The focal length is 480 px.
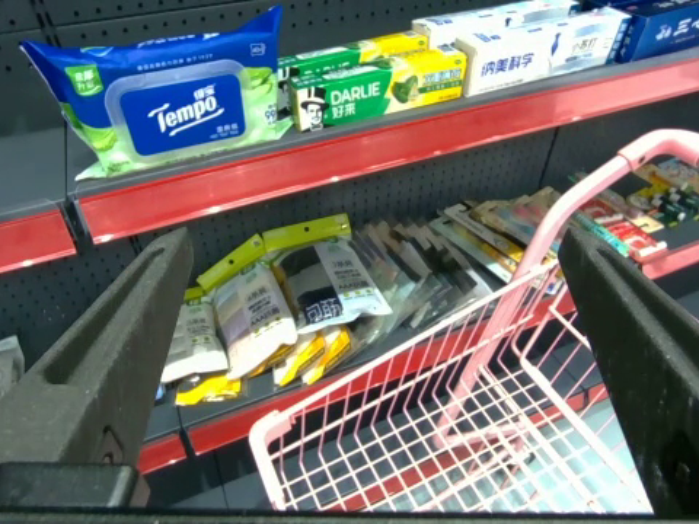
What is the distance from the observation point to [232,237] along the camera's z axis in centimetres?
84.9

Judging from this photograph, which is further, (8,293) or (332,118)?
(8,293)

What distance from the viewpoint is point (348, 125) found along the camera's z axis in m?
0.48

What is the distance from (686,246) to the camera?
884 millimetres

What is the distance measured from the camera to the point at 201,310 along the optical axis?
81.2 centimetres

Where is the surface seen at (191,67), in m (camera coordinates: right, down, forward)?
(-0.124, -0.154, 0.374)

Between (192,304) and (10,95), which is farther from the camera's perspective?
(192,304)

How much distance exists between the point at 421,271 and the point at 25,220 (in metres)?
0.70

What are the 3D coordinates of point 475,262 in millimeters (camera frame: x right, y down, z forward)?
(267, 1, 1013)

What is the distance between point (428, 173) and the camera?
94.7cm

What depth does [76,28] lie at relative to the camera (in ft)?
1.87

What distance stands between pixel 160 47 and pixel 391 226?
0.68m

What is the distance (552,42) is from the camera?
571mm

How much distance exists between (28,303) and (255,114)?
58.4cm

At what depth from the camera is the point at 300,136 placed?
465 millimetres

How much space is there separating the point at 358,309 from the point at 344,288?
0.04 meters

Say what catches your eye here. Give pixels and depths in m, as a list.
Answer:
- pink cart [666,146]: 0.540 m

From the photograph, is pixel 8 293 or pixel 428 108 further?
pixel 8 293
